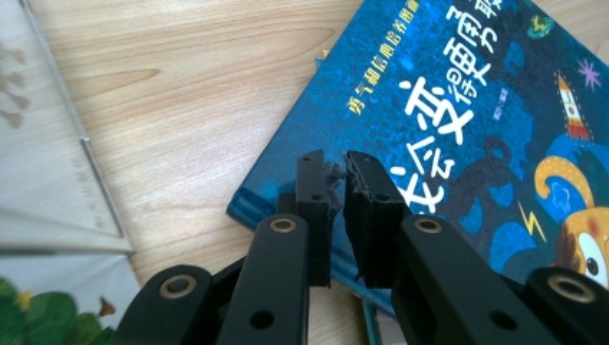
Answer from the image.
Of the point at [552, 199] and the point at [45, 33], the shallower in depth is the point at [45, 33].
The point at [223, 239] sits 5.3 in from the camera.
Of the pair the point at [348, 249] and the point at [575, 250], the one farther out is the point at [575, 250].
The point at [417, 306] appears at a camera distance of 2.8 in.
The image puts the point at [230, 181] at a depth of 5.6 in.
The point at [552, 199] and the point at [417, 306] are 5.7 in apart.
